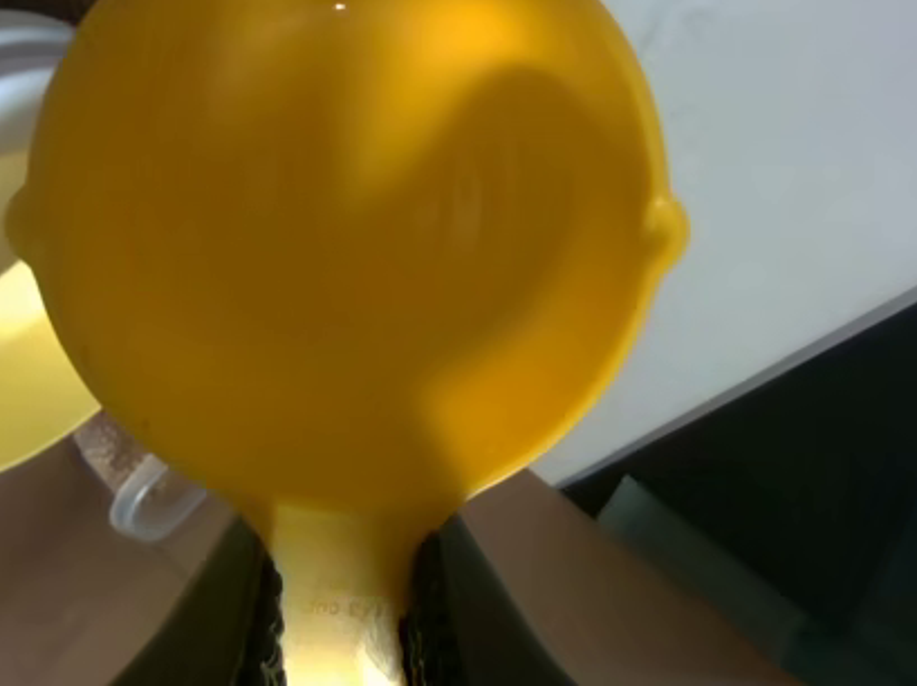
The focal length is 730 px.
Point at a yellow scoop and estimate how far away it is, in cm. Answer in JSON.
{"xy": [346, 225], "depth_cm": 10.1}
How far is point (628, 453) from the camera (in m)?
0.82
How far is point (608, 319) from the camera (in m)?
0.08
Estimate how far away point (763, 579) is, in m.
1.07
